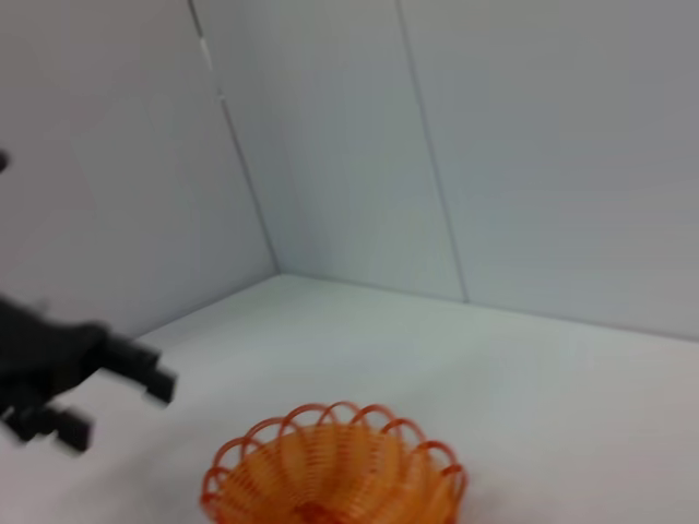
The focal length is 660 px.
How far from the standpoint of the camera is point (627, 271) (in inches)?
20.82

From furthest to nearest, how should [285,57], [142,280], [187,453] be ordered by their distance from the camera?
1. [142,280]
2. [285,57]
3. [187,453]

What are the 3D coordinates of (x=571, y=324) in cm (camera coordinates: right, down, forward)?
(19.3, 5.5, 59.5)

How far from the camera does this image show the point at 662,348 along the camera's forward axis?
516mm

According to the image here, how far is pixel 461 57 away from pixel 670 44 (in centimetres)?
18.4

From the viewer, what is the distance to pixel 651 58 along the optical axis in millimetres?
442

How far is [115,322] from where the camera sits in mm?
900

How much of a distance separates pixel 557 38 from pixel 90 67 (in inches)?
23.95

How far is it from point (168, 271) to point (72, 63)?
29.4 cm

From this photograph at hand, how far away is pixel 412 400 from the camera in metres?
0.55

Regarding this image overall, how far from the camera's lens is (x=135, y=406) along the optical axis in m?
0.69

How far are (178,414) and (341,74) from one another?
38.9cm

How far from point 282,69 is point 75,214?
12.82 inches

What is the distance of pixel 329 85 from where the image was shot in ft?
2.42

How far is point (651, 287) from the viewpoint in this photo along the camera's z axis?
0.52m

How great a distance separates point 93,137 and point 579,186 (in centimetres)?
62.1

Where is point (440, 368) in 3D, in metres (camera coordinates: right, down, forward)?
(0.075, 0.093, 0.586)

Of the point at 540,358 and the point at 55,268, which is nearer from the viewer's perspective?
the point at 540,358

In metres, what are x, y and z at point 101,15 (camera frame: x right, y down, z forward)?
(-0.324, -0.315, 0.849)

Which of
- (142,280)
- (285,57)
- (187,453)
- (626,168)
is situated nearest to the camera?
(626,168)

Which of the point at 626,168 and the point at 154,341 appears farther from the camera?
the point at 154,341

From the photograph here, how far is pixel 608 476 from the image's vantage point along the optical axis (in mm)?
397

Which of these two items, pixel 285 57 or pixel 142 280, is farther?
pixel 142 280
